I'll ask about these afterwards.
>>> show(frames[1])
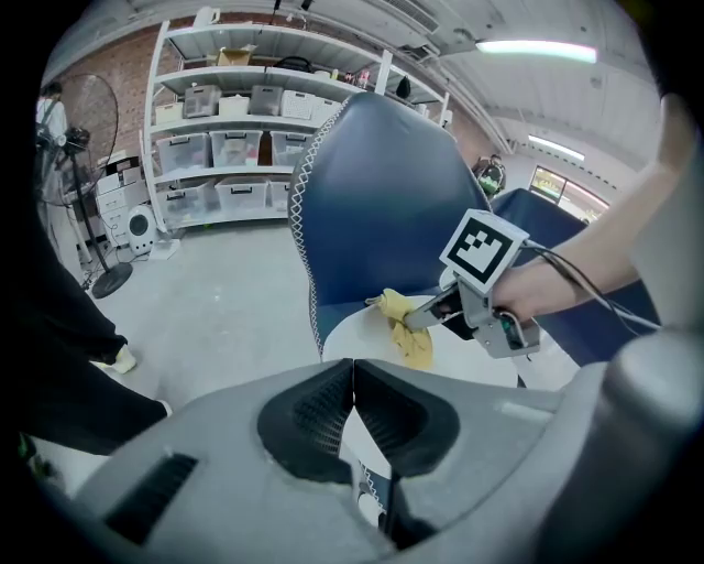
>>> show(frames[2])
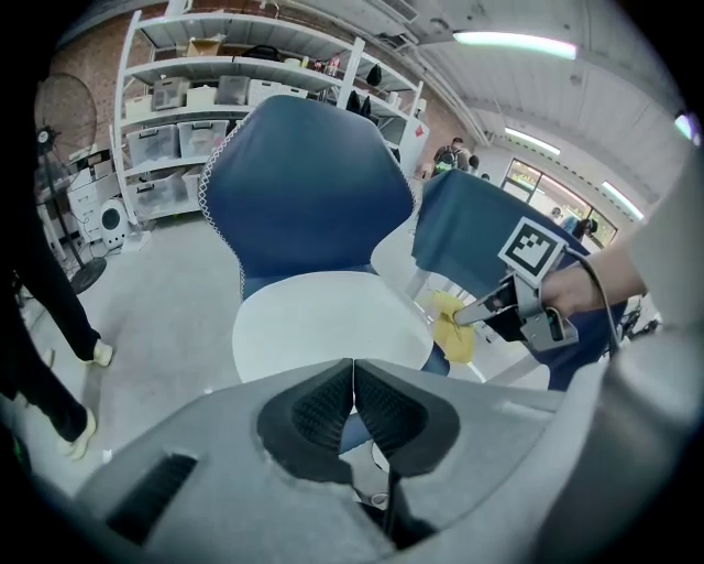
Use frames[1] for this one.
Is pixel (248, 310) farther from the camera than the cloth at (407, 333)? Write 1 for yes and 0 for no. 1
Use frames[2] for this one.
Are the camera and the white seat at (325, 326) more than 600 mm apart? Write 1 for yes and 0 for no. 0
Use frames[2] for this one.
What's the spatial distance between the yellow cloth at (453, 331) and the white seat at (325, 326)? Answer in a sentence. It comes to 235 mm.
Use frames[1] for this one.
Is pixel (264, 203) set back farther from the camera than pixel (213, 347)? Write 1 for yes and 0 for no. 1
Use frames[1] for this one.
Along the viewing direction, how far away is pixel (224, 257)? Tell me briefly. Looks like 1058 mm.
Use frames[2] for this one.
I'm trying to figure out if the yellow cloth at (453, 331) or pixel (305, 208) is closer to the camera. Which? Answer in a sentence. That would be the yellow cloth at (453, 331).
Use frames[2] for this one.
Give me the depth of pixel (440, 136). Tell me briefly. Looks like 2772 mm.
